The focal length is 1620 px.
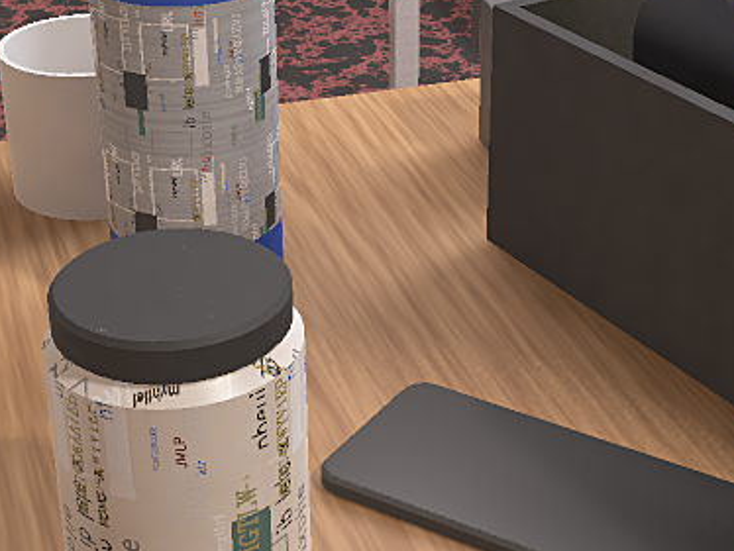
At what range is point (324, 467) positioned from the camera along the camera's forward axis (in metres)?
0.611

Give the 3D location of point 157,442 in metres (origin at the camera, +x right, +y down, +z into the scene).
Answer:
(-0.062, 0.049, 0.485)

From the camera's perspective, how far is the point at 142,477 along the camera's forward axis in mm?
492

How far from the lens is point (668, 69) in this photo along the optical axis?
0.683 meters

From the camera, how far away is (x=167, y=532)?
501mm

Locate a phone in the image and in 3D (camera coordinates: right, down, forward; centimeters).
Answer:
(556, 500), at (6.9, 8.2, 59.1)

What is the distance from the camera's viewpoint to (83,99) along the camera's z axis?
774 mm

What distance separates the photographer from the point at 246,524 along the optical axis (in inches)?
20.02

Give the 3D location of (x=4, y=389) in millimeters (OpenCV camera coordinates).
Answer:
(-148, 46, 675)

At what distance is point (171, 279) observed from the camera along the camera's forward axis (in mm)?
506

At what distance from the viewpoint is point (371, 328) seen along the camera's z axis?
2.341 feet
